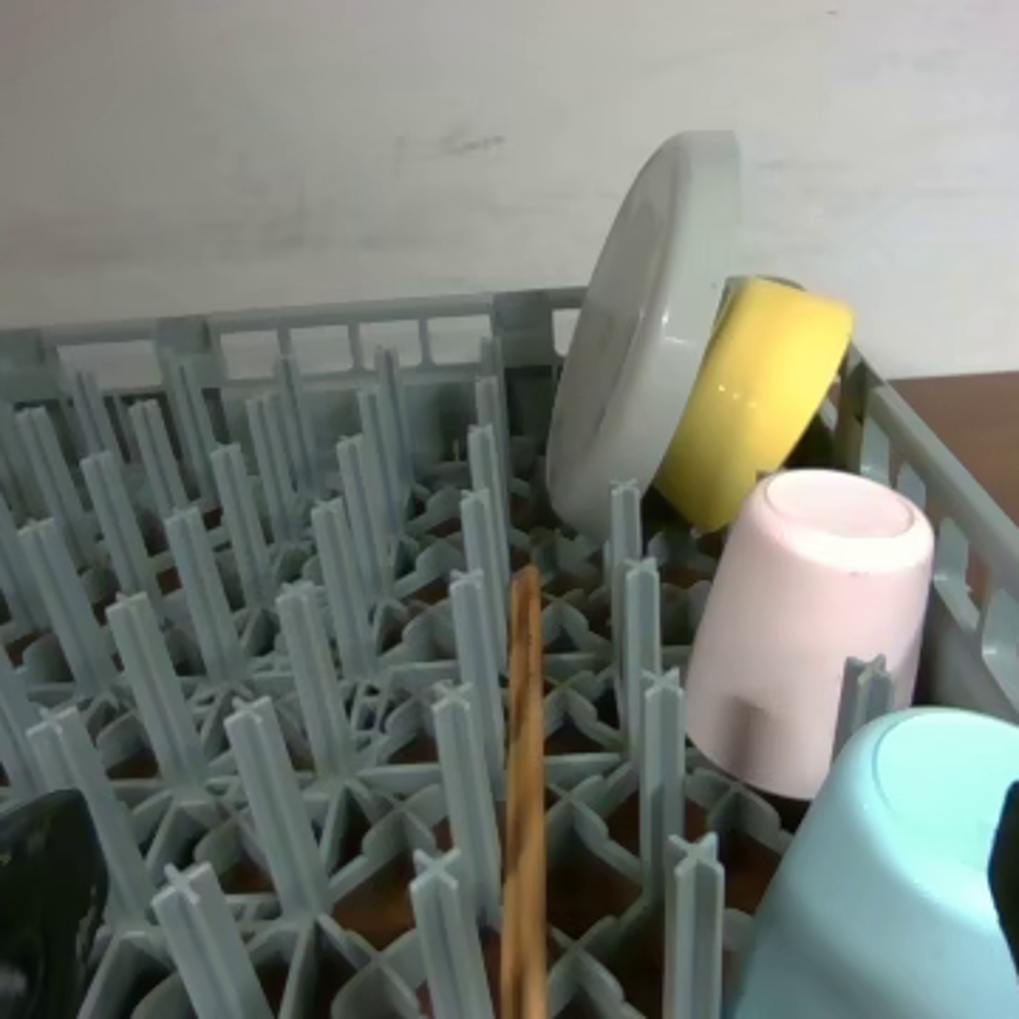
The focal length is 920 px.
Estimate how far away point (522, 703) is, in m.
0.33
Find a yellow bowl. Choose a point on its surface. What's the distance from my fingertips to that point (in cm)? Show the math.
Where the fingertips would meet: at (544, 836), depth ~ 9.5 cm
Yellow bowl: at (782, 341), depth ~ 36.3 cm
Forward = object depth - fingertip depth = 36.3 - 9.5 = 26.8 cm
Right of the fingertips ~ 9.1 cm
Down from the fingertips ~ -10.1 cm
Distance = sqrt(forward**2 + right**2 + down**2) = sqrt(26.8**2 + 9.1**2 + (-10.1)**2) = 30.1 cm
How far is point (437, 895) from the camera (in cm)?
18.6
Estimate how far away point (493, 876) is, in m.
0.26
